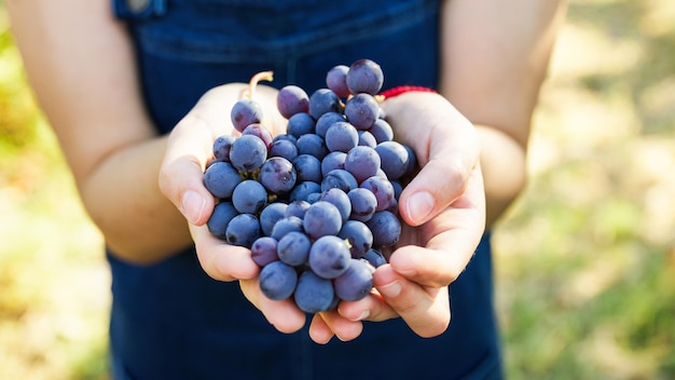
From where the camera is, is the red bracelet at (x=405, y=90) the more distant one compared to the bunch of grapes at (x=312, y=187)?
Yes

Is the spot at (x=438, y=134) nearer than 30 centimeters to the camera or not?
No

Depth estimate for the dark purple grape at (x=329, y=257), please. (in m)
0.50

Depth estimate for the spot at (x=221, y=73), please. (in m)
0.70

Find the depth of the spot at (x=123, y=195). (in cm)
68

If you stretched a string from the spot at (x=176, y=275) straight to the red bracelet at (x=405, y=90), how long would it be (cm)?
20

